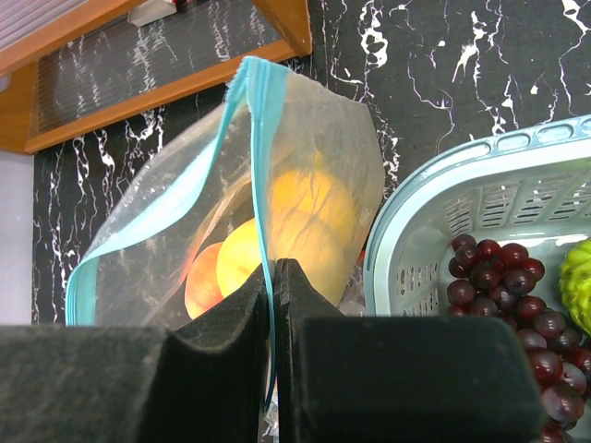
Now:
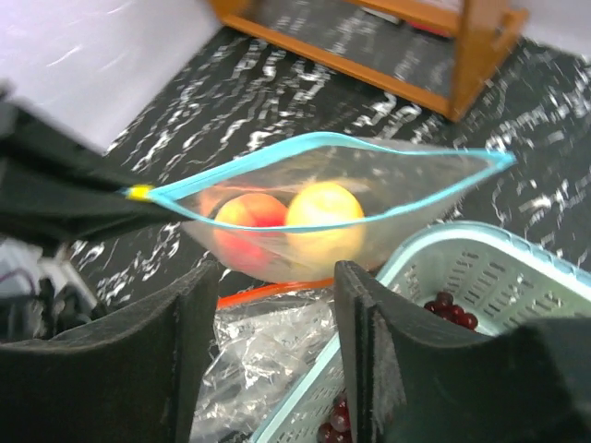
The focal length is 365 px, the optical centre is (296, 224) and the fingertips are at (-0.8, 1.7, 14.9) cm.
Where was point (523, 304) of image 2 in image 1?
[565, 194]
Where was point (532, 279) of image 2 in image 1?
[549, 173]
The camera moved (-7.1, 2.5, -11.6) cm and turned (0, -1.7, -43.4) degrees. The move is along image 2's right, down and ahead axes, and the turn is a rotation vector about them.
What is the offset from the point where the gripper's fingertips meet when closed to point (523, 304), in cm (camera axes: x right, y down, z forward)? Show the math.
Match in image 1: (565, 194)
Lens distortion: small
With the camera's turn undone = (565, 194) rotated by (0, 1.7, 43.4) degrees = (527, 395)
Disparity in y = 395 − 304 = 91 px
Pixels from centre = 395 − 224 = 171 px
Depth = (focal length × move down − pixels from centre × move ahead) ÷ disparity = (365 × 2.5 − 171 × (-11.6)) ÷ 91 = (912.5 − (-1983.6)) ÷ 91 = 2896.1 ÷ 91 = 31.8 cm
Right of the camera ≈ 20.1 cm
Down from the camera ≈ 7.0 cm
From the fingertips = (right, down, depth) − fingertips = (20.1, 7.0, 31.8) − (-0.8, 1.7, 14.9) = (20.9, 5.3, 16.9) cm
If I closed now, would that point be between the fingertips? no
